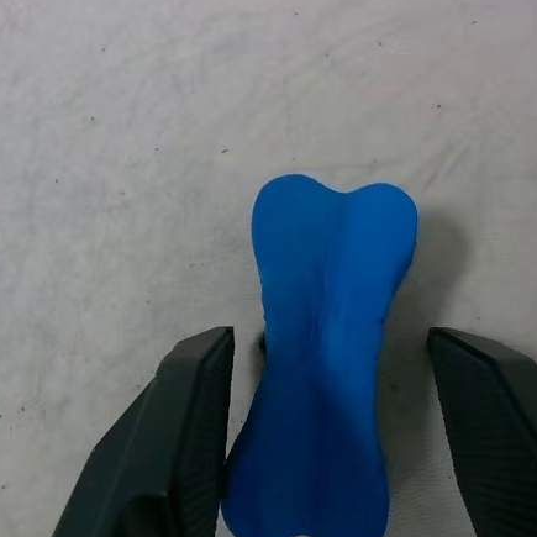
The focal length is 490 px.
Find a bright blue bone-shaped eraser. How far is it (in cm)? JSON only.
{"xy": [333, 251], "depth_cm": 9.7}
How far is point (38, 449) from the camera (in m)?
0.116
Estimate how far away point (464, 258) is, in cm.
10.8
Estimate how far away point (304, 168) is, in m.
0.128
